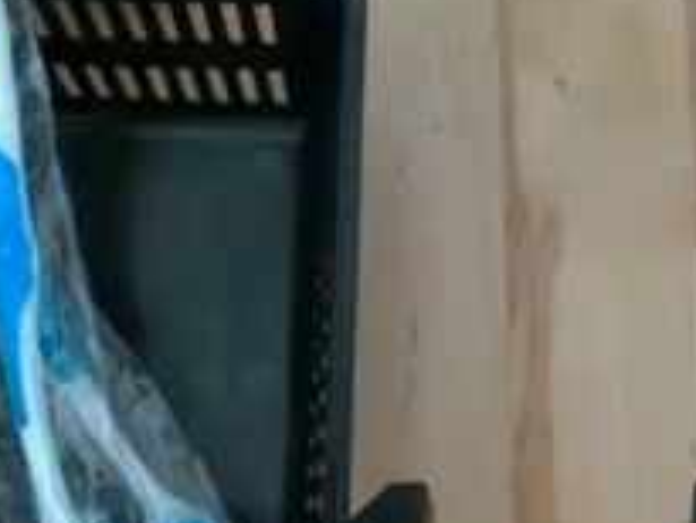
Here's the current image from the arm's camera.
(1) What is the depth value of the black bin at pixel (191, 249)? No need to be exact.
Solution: 0.26 meters
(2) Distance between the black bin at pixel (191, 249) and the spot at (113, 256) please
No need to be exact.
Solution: 0.02 meters
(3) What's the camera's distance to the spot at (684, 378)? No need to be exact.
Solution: 0.25 meters
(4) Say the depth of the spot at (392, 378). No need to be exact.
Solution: 0.26 meters
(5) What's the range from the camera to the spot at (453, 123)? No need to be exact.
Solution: 0.27 meters
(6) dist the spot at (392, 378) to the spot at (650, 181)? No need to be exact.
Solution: 0.08 meters
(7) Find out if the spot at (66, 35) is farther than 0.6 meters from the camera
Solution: no
